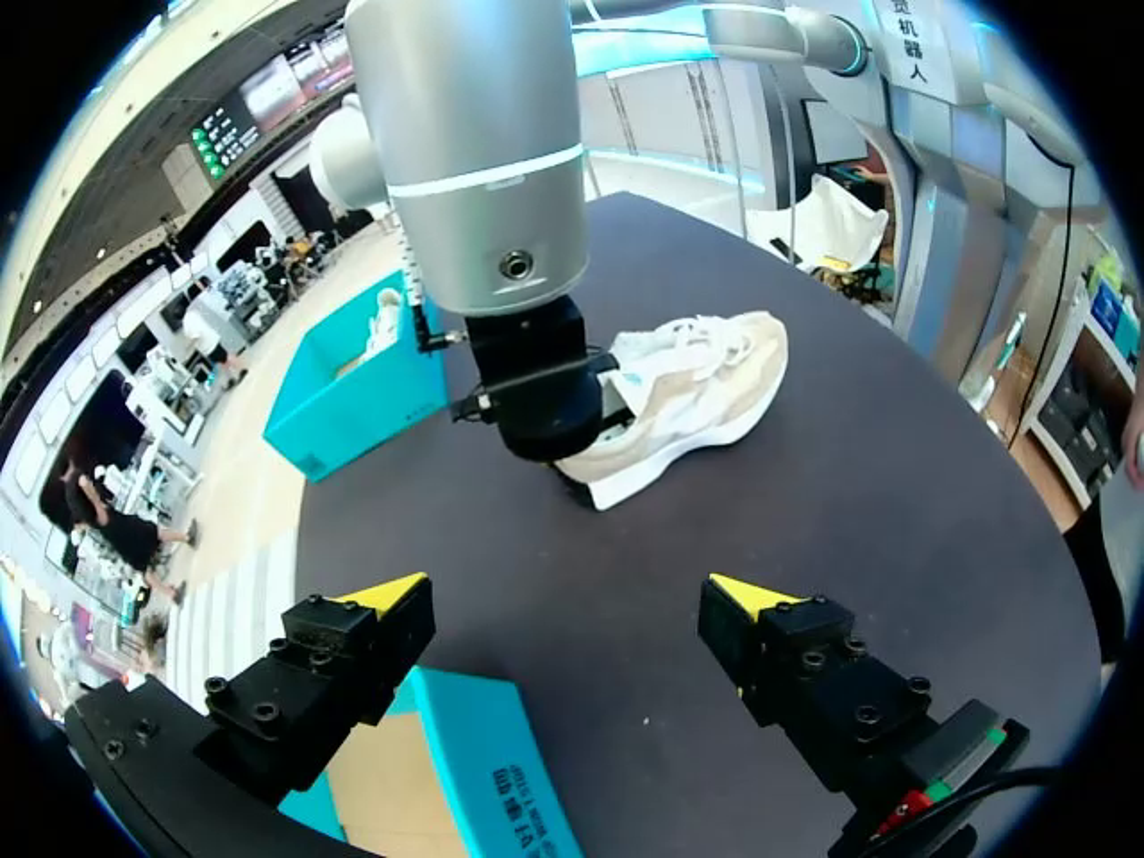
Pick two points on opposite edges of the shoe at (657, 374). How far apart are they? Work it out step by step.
Physical size ≈ 13.2 cm
Endpoints: (635, 332), (696, 447)
Size in the image = √((696 − 635)² + (447 − 332)²) = 130 px
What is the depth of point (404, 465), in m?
0.515
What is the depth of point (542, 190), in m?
0.131
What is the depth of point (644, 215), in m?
0.822
